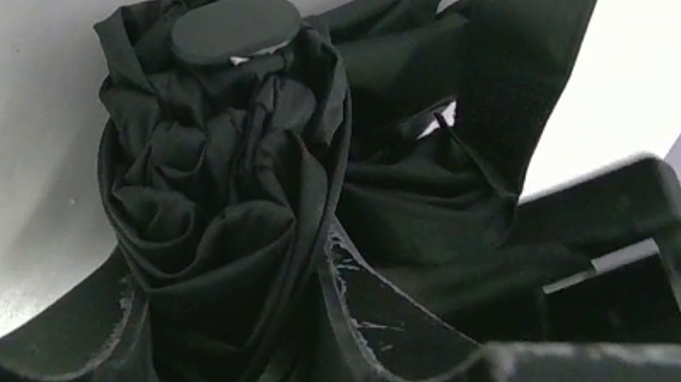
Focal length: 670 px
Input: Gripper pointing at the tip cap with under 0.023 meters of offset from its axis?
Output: No.
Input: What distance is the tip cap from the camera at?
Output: About 0.11 meters.
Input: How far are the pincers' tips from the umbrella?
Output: About 0.04 meters.
